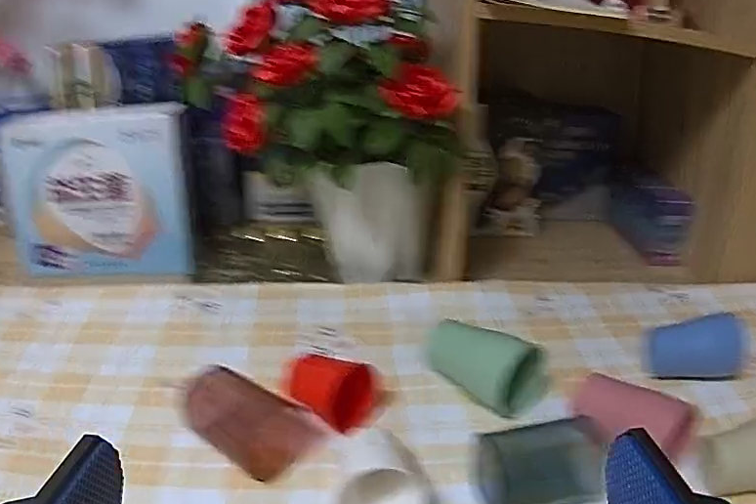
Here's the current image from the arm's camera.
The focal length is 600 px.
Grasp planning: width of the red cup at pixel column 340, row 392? 5.3 centimeters
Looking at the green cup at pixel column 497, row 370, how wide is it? 6.5 centimeters
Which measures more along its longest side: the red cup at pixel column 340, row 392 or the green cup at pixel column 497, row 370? The green cup
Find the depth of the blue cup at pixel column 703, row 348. 55.0 centimeters
